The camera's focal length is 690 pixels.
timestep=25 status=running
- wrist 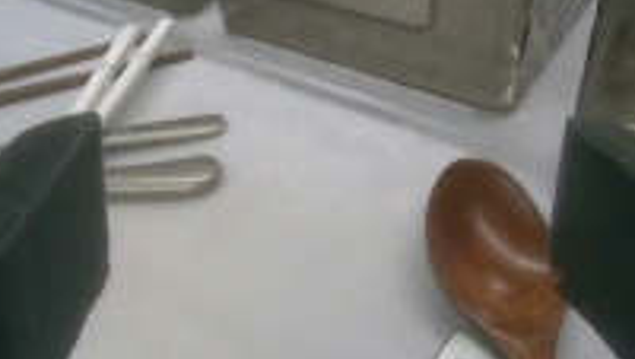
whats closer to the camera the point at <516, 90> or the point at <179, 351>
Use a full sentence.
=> When the point at <516, 90> and the point at <179, 351> are compared by distance to the camera, the closer is the point at <179, 351>.
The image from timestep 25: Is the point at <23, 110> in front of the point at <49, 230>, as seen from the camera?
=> No.
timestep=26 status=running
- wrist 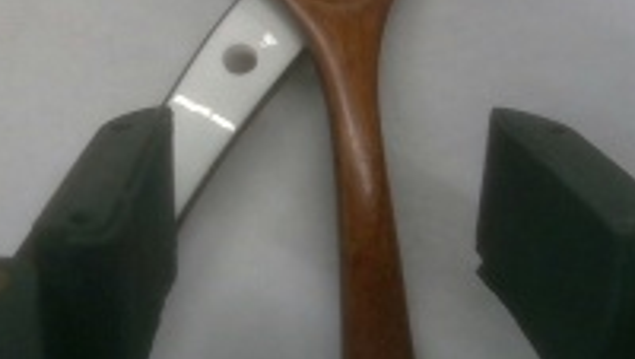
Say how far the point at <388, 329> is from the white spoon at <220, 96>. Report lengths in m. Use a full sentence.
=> Going straight from the point at <388, 329> to the white spoon at <220, 96> covers 0.048 m.
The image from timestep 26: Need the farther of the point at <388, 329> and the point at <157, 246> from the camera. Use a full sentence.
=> Given the point at <388, 329> and the point at <157, 246>, the farther one from the lens is the point at <388, 329>.
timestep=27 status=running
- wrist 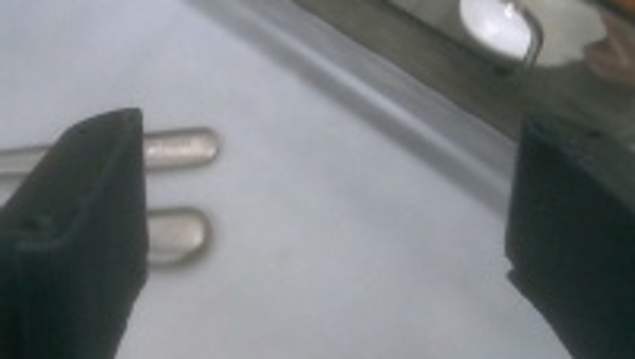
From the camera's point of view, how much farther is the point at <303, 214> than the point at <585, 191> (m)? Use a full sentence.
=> The point at <303, 214> is more remote from the camera than the point at <585, 191> by 0.128 m.
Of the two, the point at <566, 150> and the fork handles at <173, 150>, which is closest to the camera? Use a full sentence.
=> Of the point at <566, 150> and the fork handles at <173, 150>, the one in front from the camera's view is the point at <566, 150>.
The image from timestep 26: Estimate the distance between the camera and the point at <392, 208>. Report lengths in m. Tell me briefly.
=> The point at <392, 208> is at a depth of 0.121 m.
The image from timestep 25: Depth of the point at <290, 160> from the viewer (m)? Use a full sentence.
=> Along the camera's viewing axis, the point at <290, 160> is 0.272 m out.
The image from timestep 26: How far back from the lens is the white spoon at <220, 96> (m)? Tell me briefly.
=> The depth of the white spoon at <220, 96> is 0.120 m.
